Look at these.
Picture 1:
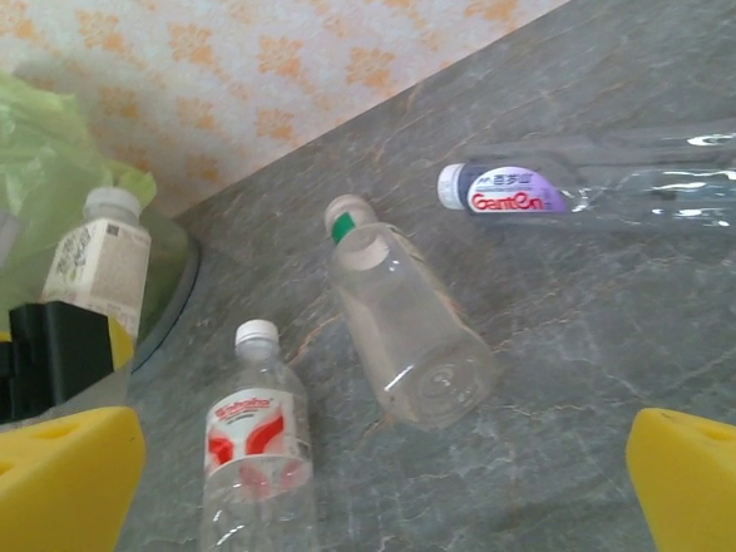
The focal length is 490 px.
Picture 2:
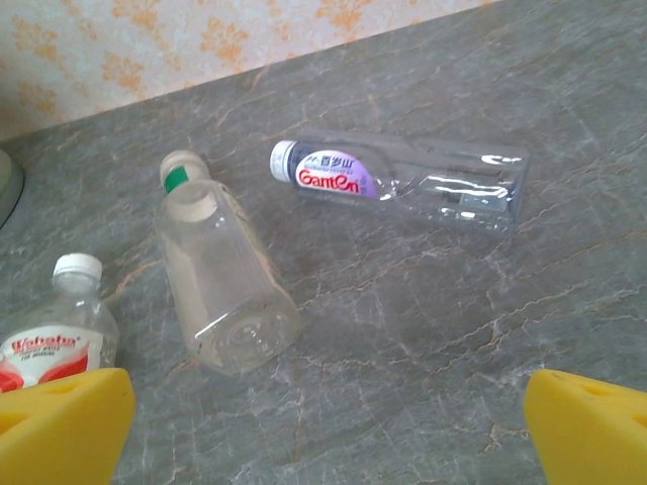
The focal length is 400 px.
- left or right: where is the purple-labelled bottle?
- Right.
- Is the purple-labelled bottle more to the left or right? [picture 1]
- Right.
